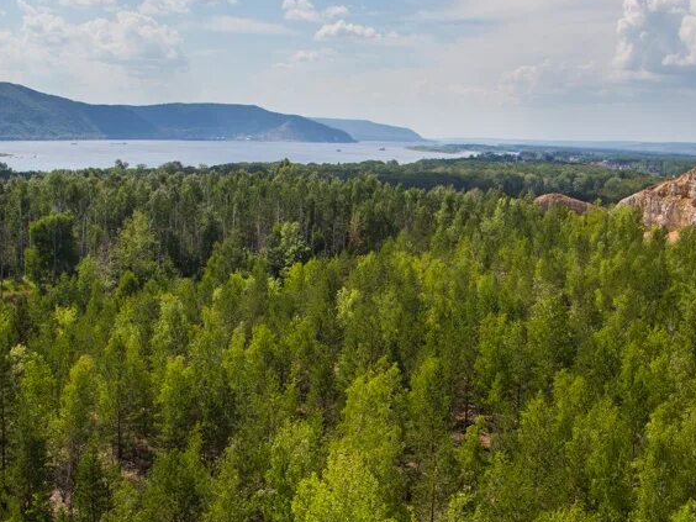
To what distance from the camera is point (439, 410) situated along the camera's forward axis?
5025 centimetres

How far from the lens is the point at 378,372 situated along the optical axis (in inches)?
2307

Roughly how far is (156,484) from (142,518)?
1988 millimetres

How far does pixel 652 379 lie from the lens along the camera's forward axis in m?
45.1

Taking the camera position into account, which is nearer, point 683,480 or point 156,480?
point 683,480

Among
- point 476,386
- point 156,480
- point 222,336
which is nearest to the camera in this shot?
point 156,480

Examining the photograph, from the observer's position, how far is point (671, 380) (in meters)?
45.6

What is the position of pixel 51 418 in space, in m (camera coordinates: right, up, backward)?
(-20.24, -11.00, -50.59)

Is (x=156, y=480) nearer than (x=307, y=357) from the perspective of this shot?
Yes

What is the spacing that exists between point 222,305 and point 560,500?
53724 millimetres

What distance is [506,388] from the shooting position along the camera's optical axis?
5726cm

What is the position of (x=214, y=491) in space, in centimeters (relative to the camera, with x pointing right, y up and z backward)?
(-712, -1248, -3872)

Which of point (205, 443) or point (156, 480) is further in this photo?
point (205, 443)

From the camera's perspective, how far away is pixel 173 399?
176ft

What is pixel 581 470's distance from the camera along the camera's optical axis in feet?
111

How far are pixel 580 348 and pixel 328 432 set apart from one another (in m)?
20.8

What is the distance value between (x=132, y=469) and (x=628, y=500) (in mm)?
41551

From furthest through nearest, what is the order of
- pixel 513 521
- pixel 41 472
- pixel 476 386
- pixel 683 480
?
1. pixel 476 386
2. pixel 41 472
3. pixel 513 521
4. pixel 683 480

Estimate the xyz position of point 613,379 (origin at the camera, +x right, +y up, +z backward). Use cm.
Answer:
(1874, -842, -4950)

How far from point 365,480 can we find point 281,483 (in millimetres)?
9184

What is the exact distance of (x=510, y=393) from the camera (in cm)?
5709

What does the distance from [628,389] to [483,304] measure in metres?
28.3

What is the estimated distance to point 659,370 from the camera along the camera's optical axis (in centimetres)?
4619
